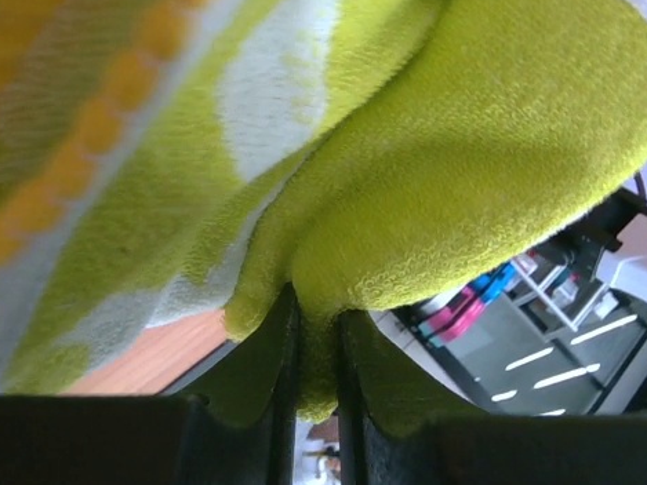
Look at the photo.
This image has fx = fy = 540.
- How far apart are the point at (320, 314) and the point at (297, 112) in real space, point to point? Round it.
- Estimated: 5 cm.
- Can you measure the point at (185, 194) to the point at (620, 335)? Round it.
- My estimate is 514 cm.
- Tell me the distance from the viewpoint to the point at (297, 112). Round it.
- 11 cm or so.
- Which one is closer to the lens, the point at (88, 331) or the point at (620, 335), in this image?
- The point at (88, 331), I think.
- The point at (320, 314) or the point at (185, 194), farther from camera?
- Probably the point at (320, 314).
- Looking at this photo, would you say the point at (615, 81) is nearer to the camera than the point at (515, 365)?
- yes
